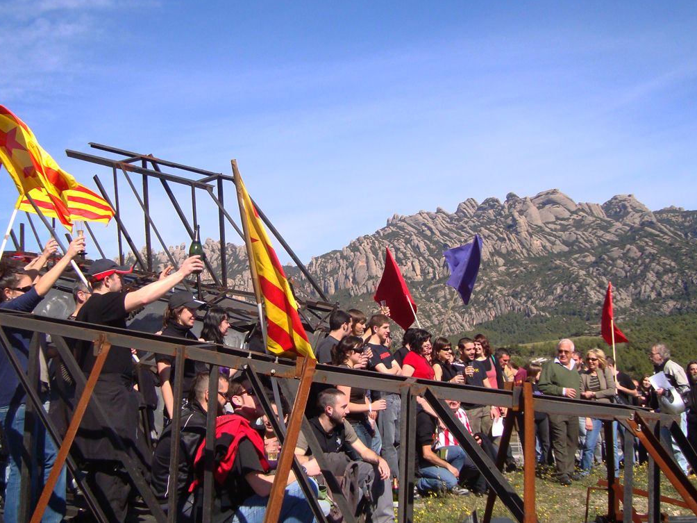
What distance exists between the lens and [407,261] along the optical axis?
79.9 meters

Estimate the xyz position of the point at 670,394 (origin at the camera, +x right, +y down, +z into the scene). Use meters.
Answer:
(4.06, 1.67, 9.27)

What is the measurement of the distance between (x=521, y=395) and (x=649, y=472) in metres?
0.84

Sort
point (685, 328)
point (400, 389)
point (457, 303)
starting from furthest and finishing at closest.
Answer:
point (457, 303), point (685, 328), point (400, 389)

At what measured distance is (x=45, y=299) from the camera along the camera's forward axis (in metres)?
10.1

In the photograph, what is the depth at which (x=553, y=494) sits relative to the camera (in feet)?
27.6

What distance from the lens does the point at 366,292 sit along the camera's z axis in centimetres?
7746

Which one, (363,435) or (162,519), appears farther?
(363,435)

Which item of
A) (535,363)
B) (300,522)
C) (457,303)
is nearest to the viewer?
(300,522)

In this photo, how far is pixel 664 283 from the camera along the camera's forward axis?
73790mm

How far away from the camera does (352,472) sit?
5686mm

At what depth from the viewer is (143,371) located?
224 inches

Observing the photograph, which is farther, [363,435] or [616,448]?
[616,448]

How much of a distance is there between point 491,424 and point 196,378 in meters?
6.00

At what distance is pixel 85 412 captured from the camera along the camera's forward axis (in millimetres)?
4572

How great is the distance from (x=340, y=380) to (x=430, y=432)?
421 cm

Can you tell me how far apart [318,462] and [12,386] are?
7.56ft

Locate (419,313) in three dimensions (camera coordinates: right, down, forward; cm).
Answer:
(628, 460, 6435)

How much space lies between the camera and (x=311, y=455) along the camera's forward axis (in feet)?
18.9

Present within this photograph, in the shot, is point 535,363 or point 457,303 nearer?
point 535,363

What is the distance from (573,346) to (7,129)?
7237 mm

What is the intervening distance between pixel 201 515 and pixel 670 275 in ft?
258

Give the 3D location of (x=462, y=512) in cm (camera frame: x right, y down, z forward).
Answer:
(107, 237, 691)
